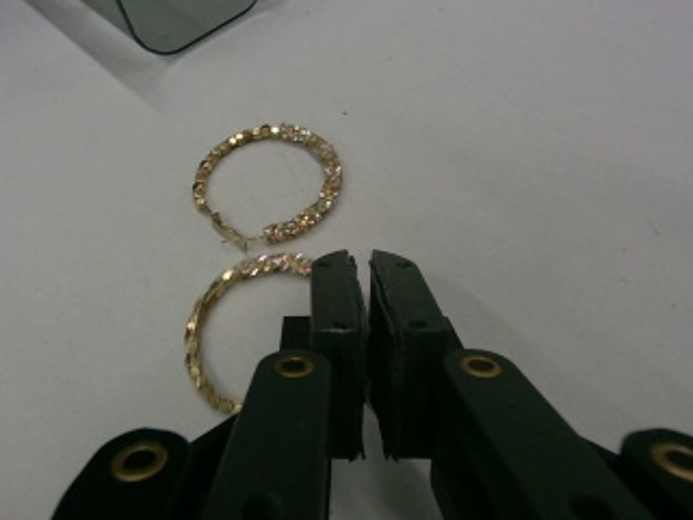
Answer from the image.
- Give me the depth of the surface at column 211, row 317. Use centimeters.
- Depth: 11.6 cm.
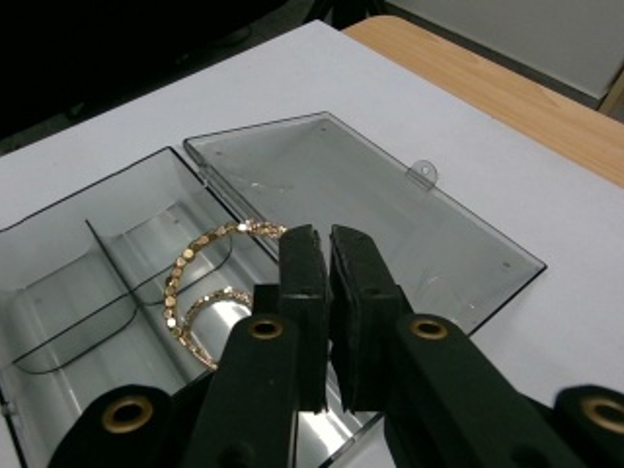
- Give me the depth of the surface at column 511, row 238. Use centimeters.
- Depth: 25.5 cm.
